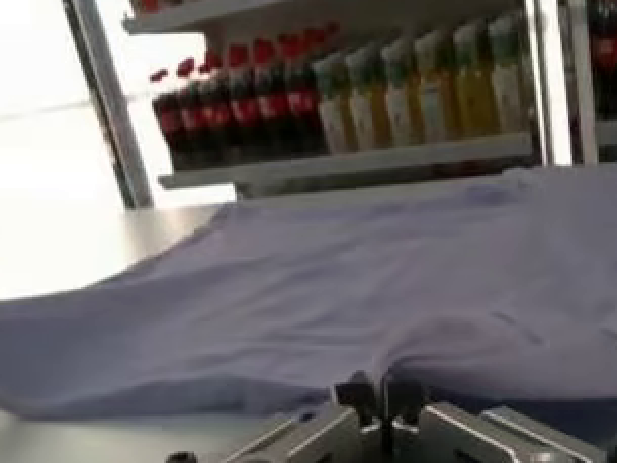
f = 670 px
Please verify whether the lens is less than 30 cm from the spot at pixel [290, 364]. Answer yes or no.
no
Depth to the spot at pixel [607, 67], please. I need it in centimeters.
110.2 cm
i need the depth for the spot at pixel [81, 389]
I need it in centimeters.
47.5 cm
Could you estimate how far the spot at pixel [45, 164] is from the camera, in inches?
107.4 in
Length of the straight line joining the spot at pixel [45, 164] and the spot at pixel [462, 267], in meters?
2.509 m
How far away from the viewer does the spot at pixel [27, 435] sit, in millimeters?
449 mm
